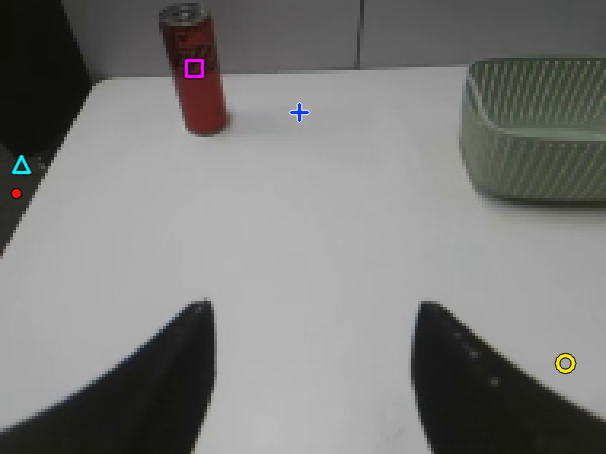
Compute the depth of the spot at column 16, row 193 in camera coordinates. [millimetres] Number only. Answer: 1558
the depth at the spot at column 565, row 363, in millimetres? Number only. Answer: 352
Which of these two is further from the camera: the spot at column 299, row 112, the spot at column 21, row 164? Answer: spot at column 21, row 164
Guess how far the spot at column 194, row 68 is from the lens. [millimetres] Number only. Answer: 485
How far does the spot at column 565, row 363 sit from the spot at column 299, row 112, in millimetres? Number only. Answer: 395
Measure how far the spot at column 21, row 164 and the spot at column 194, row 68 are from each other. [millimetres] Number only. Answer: 1475
